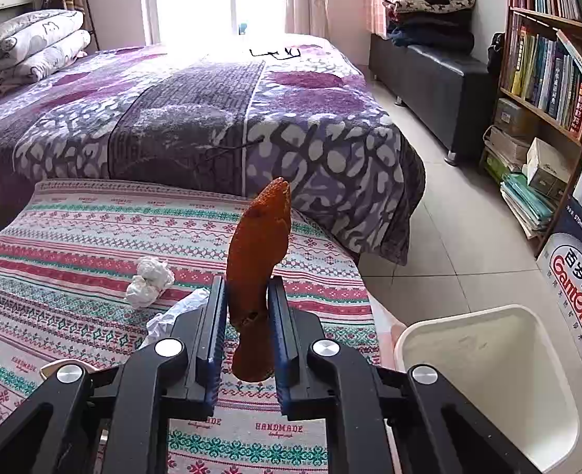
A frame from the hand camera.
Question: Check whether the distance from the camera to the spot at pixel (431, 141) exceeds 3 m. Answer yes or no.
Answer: No

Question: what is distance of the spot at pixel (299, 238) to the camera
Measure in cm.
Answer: Its depth is about 44.4 cm.

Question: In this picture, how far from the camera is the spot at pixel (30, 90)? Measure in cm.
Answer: The camera is 95.1 cm from the spot at pixel (30, 90).

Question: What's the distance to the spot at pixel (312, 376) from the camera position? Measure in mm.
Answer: Maybe 76 mm.

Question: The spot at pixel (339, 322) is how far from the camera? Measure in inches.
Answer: The spot at pixel (339, 322) sits about 12.8 in away.

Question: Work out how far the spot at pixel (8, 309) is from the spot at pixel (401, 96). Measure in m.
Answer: About 1.840 m.

